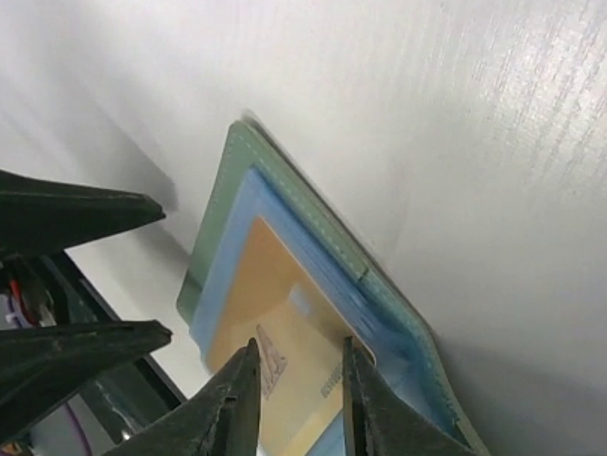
<question>Compute the norm of the vector from pixel (534, 158) to pixel (376, 411).
A: 107 mm
B: 54 mm</question>
<answer>B</answer>
<question>Compute the norm of the vector from pixel (84, 428) to pixel (321, 71).
A: 455 mm
B: 228 mm</question>
<answer>A</answer>
<question>Compute the norm of the vector from pixel (251, 161) to pixel (182, 63).
A: 93 mm
B: 43 mm</question>
<answer>B</answer>
<question>Would pixel (182, 63) be farther from the viewpoint than pixel (534, 158)?
A: No
B: Yes</question>
<answer>B</answer>
<question>What's the distance from my viewpoint to pixel (312, 410)?
A: 95 mm
B: 179 mm</question>
<answer>B</answer>
<question>How far does the camera sit from pixel (251, 161)?
A: 172 mm
B: 309 mm</question>
<answer>A</answer>
<question>Is it the case that pixel (376, 411) is closer to the camera than pixel (84, 428)?
A: Yes
B: No</question>
<answer>A</answer>
